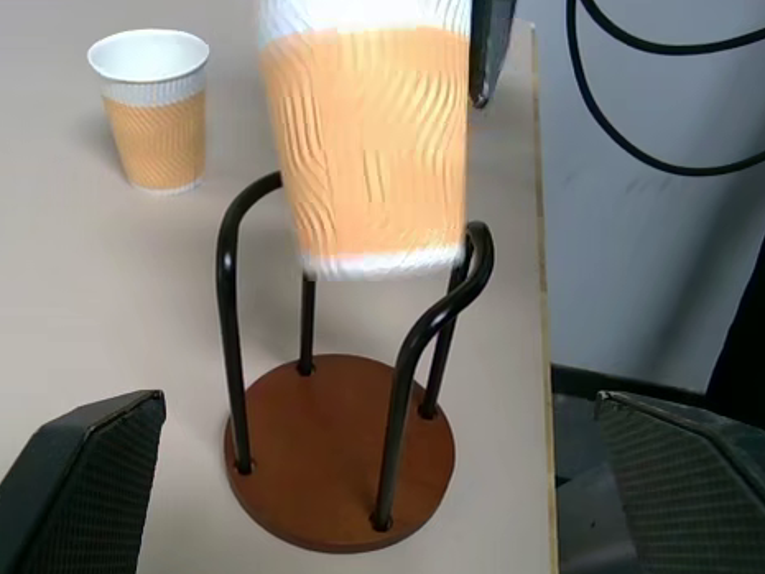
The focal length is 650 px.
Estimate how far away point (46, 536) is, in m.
0.064
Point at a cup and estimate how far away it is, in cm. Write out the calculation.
Pixel: (143, 120)
Edge pixels: (148, 30), (148, 189)
Span in the image = 189 - 30 = 159 px
Real span ≈ 10.0 cm
Depth = focal length · real span / span in the image = 650 · 10.0 / 159 = 40.9 cm
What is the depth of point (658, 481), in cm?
8.7
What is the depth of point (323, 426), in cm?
29.6
